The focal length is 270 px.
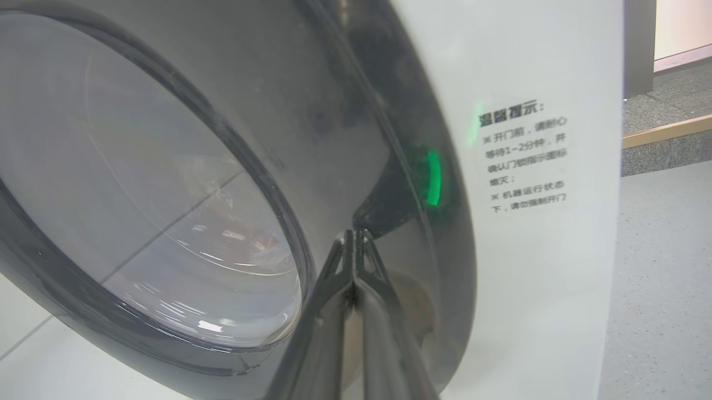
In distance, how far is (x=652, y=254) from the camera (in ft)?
1.655

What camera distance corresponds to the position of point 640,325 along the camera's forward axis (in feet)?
1.387

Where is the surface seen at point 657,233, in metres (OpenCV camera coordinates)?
(0.630, 0.069, 0.533)

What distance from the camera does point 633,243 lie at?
54.2 cm

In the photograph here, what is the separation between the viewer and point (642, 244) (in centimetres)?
53.2

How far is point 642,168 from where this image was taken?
665 millimetres

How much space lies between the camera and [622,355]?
15.85 inches

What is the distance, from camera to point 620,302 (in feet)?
1.525

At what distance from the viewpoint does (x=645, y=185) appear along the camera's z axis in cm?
64.2

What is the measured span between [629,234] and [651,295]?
0.534 feet

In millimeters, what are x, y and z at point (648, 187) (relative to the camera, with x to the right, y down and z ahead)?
(722, -31, 632)
